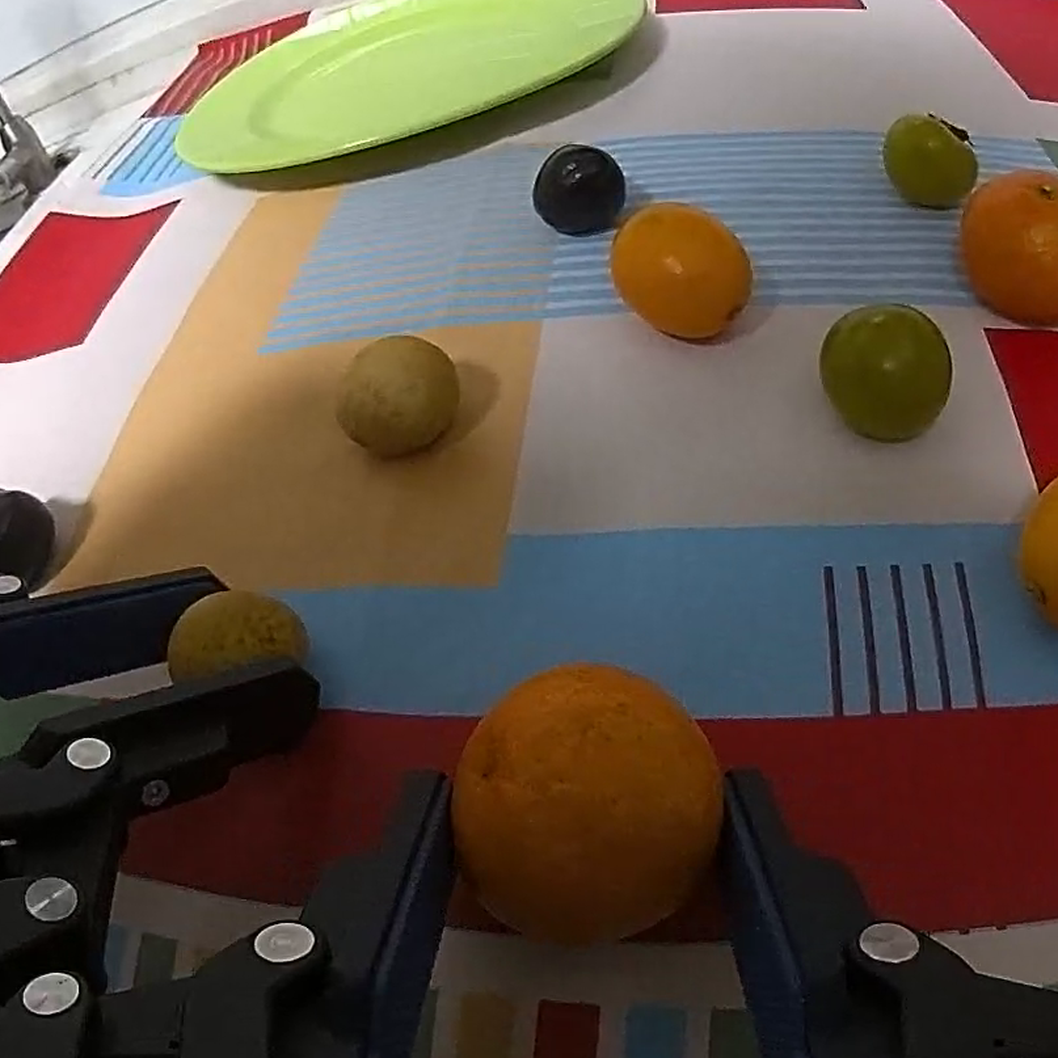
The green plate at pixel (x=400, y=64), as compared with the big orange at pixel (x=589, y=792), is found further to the left in the image.
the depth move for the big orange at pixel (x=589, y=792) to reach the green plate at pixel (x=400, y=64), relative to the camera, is farther
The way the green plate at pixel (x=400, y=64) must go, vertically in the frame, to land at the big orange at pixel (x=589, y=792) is down.
